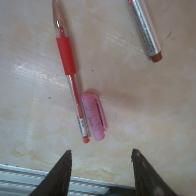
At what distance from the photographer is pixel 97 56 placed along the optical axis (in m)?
0.10

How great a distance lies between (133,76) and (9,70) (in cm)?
12.1

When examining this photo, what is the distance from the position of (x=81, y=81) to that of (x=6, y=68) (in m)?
0.07

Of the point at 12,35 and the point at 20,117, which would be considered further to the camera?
the point at 20,117

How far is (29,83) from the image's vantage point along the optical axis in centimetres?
11.2

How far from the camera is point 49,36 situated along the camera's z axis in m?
0.09

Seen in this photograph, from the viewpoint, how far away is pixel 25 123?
0.14m

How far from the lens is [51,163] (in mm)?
171

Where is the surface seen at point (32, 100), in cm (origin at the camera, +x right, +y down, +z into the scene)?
(-7.0, 0.2, 12.1)

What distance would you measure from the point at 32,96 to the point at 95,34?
3.45 inches

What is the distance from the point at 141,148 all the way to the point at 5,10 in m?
0.20

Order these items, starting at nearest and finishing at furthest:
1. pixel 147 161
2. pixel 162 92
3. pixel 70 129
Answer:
pixel 147 161 < pixel 162 92 < pixel 70 129

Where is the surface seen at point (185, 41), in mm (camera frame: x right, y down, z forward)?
(81, -49, 96)

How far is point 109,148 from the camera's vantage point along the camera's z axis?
15.9 cm

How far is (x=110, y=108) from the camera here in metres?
0.13

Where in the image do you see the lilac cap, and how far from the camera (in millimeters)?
(94,117), 122 millimeters

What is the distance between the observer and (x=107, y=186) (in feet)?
0.68

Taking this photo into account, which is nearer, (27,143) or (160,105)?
(160,105)

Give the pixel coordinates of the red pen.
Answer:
[68, 68]
